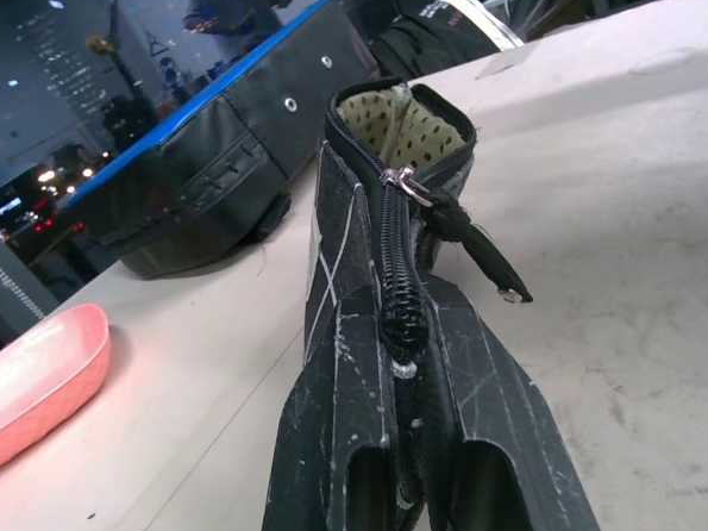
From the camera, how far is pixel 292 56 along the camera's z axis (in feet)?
1.496

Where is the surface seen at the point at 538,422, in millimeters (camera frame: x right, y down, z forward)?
(24, 21, 61)

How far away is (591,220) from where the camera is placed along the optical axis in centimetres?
23.8

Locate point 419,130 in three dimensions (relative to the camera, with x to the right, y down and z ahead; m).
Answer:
(0.026, -0.054, 0.190)

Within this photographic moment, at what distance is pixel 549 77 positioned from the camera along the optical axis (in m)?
0.450

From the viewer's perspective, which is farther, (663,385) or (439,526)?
(663,385)

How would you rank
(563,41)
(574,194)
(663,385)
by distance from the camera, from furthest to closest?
(563,41)
(574,194)
(663,385)

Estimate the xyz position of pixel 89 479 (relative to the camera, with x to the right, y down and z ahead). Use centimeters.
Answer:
(-14.2, 11.5, 24.7)

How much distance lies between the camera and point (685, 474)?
0.418 feet

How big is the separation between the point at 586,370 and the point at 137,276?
0.458m

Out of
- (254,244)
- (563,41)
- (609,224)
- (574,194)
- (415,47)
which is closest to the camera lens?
(609,224)

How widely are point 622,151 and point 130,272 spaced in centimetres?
49.1

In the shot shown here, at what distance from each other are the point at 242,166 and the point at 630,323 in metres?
0.307

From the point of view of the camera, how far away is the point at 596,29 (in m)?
0.511

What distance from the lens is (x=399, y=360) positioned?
0.069m

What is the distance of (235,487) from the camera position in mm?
197

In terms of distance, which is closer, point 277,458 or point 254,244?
point 277,458

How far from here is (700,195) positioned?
0.220 meters

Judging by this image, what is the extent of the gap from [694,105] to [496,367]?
1.033ft

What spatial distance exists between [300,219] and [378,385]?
376mm

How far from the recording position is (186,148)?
0.358 m

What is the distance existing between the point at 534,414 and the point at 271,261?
33.2 cm

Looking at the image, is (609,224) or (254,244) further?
(254,244)
